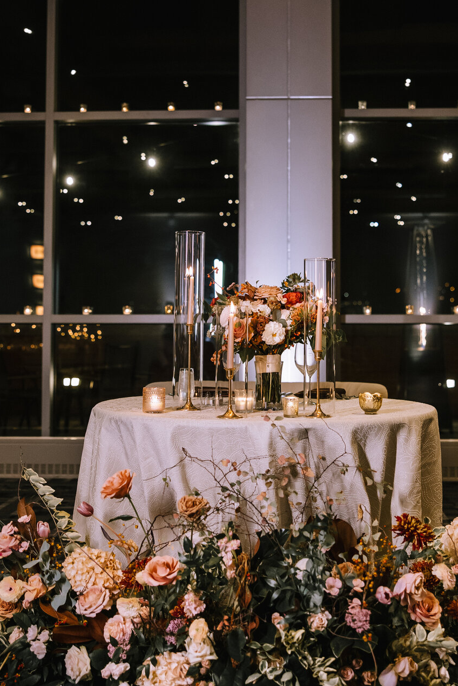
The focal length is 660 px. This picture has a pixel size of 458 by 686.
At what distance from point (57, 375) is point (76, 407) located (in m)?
0.27

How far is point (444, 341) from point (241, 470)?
314cm

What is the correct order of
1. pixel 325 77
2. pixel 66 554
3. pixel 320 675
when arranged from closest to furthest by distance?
pixel 320 675 < pixel 66 554 < pixel 325 77

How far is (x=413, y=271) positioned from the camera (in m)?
4.70

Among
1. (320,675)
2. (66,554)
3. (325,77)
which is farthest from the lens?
(325,77)

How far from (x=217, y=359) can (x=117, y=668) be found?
97 centimetres

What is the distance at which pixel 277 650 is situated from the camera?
1.72 meters

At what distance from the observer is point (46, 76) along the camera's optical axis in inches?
186

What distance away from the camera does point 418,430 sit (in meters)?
2.04

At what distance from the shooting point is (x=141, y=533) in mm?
2106

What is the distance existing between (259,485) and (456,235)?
3335 mm

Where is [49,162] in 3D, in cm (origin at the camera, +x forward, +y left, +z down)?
(473, 129, -130)

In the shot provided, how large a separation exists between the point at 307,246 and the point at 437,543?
267 cm

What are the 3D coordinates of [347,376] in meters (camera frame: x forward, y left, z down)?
(4.82, -0.86, 0.24)

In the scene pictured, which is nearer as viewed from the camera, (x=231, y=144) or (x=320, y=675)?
(x=320, y=675)

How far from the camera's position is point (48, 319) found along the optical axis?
4808mm

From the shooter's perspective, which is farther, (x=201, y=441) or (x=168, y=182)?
(x=168, y=182)

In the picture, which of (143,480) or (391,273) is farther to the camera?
(391,273)

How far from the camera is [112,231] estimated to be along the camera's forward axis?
15.9 feet

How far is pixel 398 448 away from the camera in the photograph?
2.02m

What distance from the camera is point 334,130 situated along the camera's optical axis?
4344mm

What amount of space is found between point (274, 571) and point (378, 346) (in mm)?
3192

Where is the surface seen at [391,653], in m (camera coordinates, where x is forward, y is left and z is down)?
(1.70, -0.41, 0.77)
